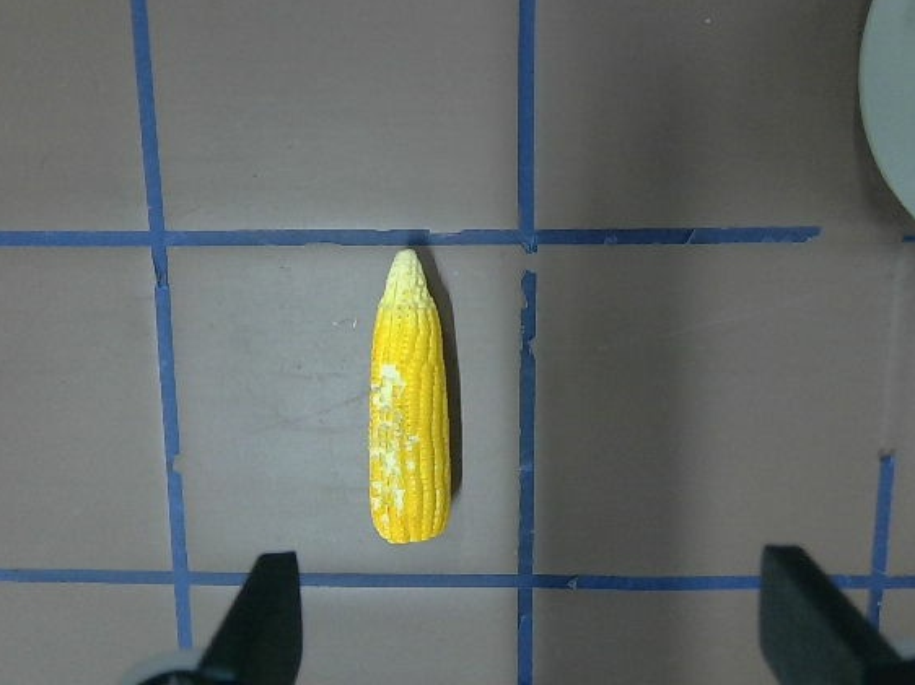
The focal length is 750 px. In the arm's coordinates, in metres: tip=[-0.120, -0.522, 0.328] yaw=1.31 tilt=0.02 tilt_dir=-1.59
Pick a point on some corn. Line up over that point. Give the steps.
Corn: pixel (407, 371)
Spot straight below the gripper: (497, 325)
Gap right in the picture: about -0.054 m
Gap up in the picture: about -0.021 m
Picture right, in the arm's axes = (cos(yaw), sin(yaw)) = (cos(1.31), sin(1.31)) = (0.258, 0.966)
Picture up, in the arm's axes = (-sin(yaw), cos(yaw)) = (-0.966, 0.258)
Move = gap right * picture right + gap up * picture up = -0.054 * (0.258, 0.966) + (-0.021) * (-0.966, 0.258) = (0.006, -0.058) m
Target = tip + move = (-0.120, -0.522) + (0.006, -0.058) = (-0.114, -0.580) m
Distance to move = sqrt(0.006^2 + (-0.058)^2) = 0.058 m
Lined up already (within 0.02 m)? 0.058 >= 0.02, so no
